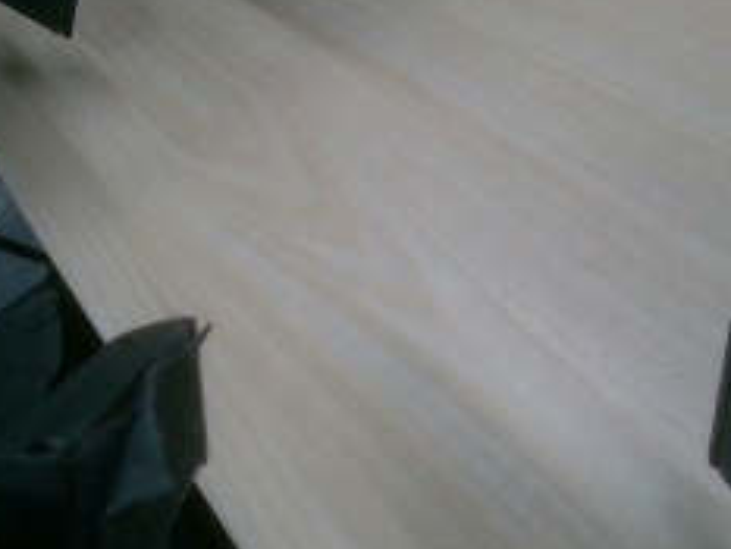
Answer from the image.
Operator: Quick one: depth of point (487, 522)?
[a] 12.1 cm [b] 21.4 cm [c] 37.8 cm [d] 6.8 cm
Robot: a
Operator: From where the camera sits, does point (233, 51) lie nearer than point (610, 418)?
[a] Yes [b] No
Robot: b
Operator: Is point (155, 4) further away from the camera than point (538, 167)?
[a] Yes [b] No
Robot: a
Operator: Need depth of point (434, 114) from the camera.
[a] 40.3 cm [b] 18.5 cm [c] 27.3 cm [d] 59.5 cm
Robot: b
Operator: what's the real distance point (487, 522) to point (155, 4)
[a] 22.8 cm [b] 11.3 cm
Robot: a
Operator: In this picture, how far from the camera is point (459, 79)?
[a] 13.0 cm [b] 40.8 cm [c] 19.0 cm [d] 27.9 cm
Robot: c
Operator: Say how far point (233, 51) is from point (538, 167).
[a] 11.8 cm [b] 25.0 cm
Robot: a
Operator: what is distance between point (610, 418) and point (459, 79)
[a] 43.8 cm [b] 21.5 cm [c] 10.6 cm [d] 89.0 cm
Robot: c
